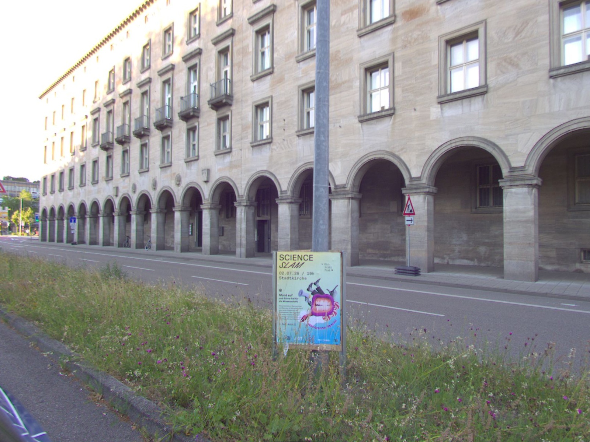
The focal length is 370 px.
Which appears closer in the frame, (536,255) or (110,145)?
(536,255)

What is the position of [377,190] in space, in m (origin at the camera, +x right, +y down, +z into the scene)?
(4.41, -1.60, 19.74)

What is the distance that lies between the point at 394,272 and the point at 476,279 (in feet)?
10.6

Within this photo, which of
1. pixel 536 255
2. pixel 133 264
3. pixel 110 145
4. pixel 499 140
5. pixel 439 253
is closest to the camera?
pixel 536 255

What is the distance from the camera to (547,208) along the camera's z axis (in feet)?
47.6

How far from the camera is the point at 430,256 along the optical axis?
14.4 m

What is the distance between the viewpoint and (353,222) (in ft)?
55.4

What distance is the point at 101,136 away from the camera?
3593 centimetres

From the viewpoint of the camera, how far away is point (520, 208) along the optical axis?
1215 centimetres

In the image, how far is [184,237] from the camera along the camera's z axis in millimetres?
26845

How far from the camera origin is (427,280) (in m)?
12.5

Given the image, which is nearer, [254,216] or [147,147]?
[254,216]

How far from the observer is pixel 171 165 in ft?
91.1

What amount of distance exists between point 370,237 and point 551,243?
8.20 meters

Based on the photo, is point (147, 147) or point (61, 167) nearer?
point (147, 147)

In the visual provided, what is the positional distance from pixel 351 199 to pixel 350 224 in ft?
3.67

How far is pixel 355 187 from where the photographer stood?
17.0 metres

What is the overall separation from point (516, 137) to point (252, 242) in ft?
47.8

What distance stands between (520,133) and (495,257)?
575 cm

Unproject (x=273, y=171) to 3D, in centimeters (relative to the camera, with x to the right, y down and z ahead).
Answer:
(-122, -267, 2025)

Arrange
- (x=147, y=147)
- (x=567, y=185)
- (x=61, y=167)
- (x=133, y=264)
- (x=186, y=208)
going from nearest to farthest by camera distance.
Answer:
1. (x=567, y=185)
2. (x=133, y=264)
3. (x=186, y=208)
4. (x=147, y=147)
5. (x=61, y=167)

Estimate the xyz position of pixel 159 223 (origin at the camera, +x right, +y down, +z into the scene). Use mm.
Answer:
(-10740, 184, 29360)

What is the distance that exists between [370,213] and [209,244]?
35.1 feet
